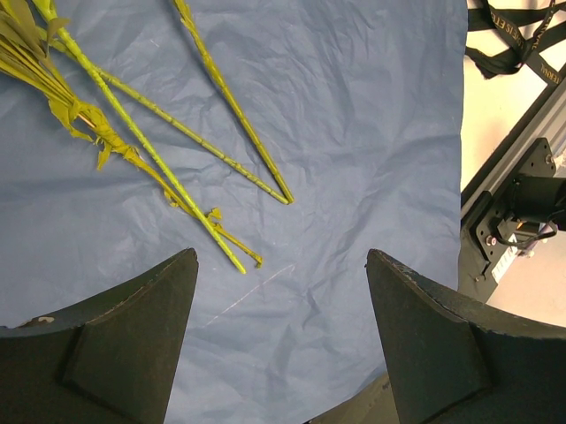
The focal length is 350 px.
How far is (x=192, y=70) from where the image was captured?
0.268 meters

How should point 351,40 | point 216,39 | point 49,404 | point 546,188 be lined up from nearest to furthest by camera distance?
point 49,404, point 216,39, point 351,40, point 546,188

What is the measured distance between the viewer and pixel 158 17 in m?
0.253

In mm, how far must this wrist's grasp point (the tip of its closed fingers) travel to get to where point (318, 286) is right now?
212

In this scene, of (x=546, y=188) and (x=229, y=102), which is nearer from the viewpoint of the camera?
(x=229, y=102)

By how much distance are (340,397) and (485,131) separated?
1.243ft

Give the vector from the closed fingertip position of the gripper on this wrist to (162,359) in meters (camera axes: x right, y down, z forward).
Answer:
(-0.037, 0.028, -0.041)

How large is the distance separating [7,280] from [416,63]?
1.340 ft

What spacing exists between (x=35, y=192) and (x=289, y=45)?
229 millimetres

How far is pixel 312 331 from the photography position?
353 millimetres

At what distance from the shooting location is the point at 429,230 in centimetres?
40.8

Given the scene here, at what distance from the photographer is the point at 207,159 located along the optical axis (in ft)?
0.928

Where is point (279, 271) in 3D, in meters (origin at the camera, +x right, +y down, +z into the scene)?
(-0.006, 0.051, 0.329)

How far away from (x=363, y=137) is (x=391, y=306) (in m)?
0.266

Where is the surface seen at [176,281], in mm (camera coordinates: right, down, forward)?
(-38, 23, 123)

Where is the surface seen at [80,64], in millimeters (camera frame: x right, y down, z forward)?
(-130, -98, 219)

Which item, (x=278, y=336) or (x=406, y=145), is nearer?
(x=278, y=336)

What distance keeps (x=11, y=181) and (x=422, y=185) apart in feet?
1.233

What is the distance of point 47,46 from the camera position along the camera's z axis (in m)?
0.191

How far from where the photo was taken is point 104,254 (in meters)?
0.256

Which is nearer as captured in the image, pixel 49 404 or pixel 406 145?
pixel 49 404

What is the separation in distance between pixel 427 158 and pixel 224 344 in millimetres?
294

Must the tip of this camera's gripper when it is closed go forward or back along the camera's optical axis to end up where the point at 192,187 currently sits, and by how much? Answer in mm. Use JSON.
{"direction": "forward", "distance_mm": 130}

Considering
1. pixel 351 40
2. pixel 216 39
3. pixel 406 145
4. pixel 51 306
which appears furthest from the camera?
pixel 406 145

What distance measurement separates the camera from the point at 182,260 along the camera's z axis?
131mm

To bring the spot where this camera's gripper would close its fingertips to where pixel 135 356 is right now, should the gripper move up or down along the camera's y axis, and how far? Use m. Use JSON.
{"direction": "down", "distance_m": 0.019}

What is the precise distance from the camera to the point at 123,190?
25.6cm
